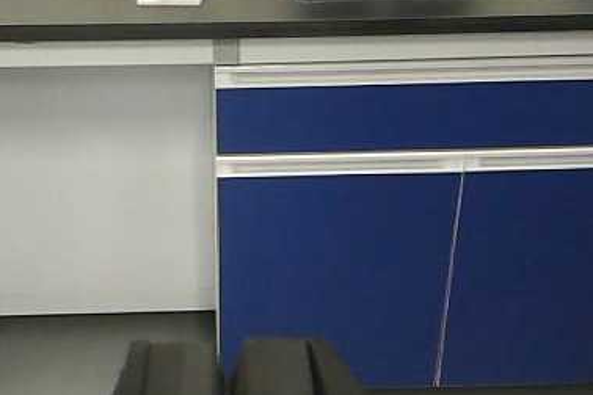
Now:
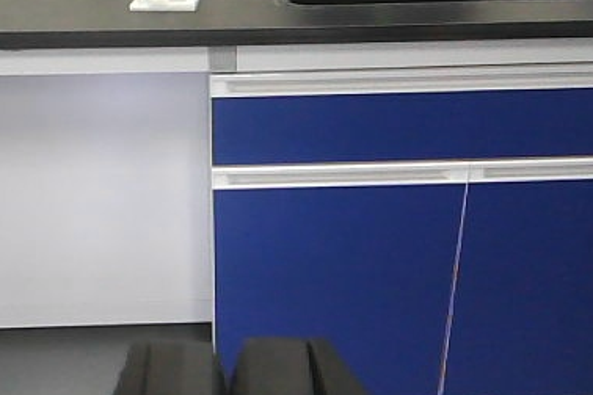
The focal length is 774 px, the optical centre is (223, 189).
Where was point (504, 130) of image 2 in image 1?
[499, 121]
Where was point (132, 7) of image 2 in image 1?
[139, 1]
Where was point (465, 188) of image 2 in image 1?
[460, 177]
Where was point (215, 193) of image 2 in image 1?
[219, 181]
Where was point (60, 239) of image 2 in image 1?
[68, 228]
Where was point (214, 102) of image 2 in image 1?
[218, 93]
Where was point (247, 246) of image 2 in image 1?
[250, 233]
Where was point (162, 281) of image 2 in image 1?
[167, 270]
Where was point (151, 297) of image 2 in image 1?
[156, 286]
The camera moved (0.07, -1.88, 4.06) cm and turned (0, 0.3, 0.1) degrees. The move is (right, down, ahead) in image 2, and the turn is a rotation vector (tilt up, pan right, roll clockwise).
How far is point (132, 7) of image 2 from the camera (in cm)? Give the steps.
Match in image 1: (139, 1)
Lens distortion: small
Corrected for the turn = (139, 1) rotated by (0, -0.3, -0.1) degrees = (135, 1)
Parallax in y = 1 - 7 = -6 px, too small to triangulate
Estimated depth: about 115.9 cm
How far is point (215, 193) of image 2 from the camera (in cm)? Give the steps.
Match in image 1: (219, 181)
Lens distortion: small
Corrected for the turn = (219, 181) rotated by (0, -0.3, -0.1) degrees = (215, 181)
Parallax in y = 181 - 193 = -12 px
Pixels from centre = 181 - 189 = -8 px
Depth = (focal length * move down - pixels from centre * move ahead) / parallax = (774 * (-1.88) - (-8) * 4.06) / (-12) = (-1455.12 - (-32.48)) / (-12) = -1422.64 / (-12) = 118.6 cm
